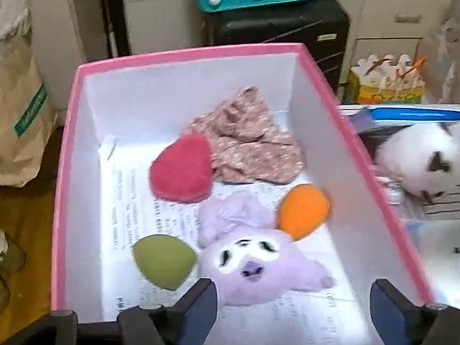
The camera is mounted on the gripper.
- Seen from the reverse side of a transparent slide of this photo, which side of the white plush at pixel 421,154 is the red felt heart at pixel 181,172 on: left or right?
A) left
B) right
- B
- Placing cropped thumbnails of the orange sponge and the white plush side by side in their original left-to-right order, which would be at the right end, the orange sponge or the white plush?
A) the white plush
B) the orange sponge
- A
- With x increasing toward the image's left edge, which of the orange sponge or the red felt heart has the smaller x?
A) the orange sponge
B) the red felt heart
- A
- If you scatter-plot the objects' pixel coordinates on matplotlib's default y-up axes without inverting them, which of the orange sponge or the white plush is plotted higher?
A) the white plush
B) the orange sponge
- B
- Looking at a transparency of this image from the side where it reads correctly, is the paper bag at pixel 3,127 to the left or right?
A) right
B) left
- B
